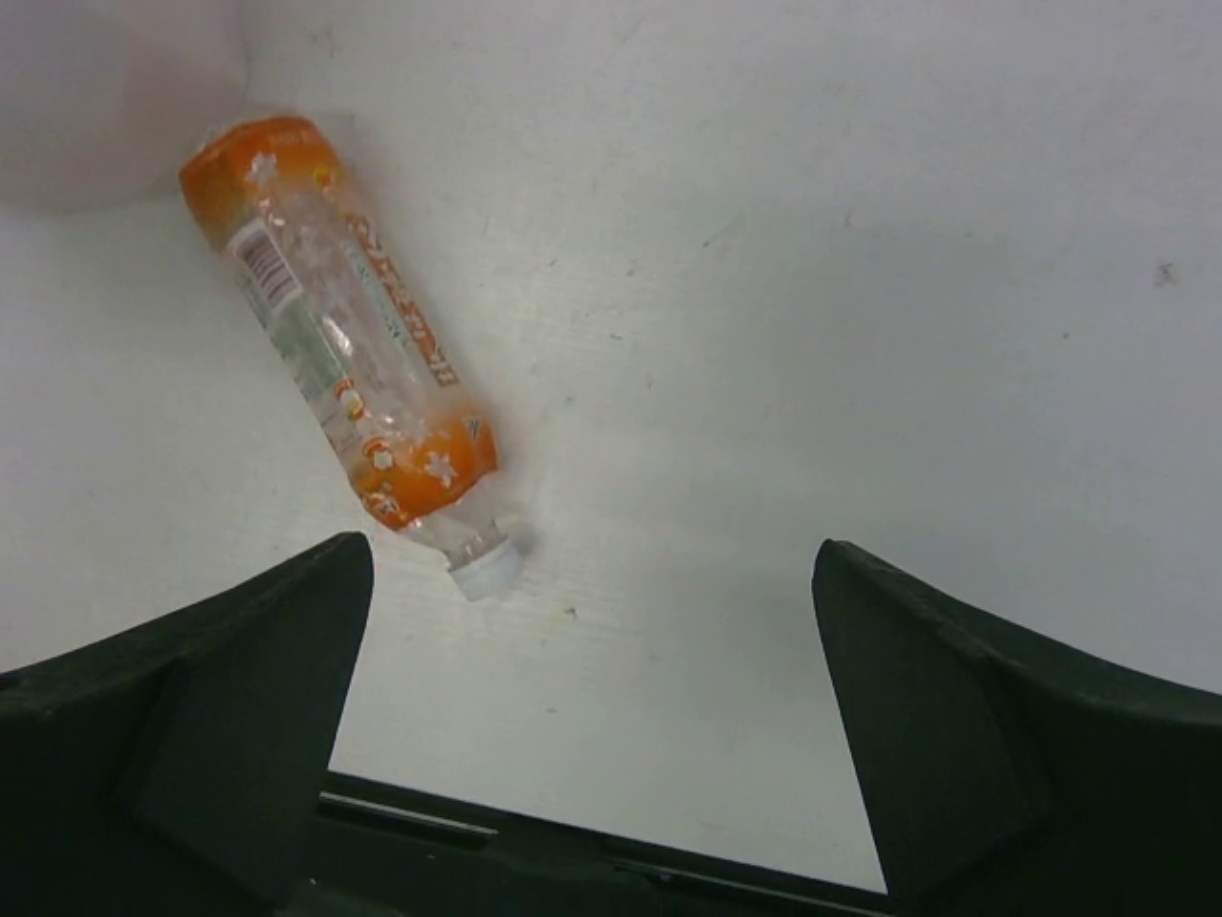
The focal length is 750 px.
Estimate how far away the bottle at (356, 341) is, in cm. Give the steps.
Real size ~ 21.2 cm
Opposite edges: (232, 129), (501, 587)
Size in pixels = sqrt((501 - 232)**2 + (587 - 129)**2) = 531 px
Depth = focal length * real size / size in pixels = 750 * 21.2 / 531 = 29.9 cm
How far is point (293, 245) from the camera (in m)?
0.294
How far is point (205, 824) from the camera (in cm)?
8.8
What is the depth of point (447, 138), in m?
0.345
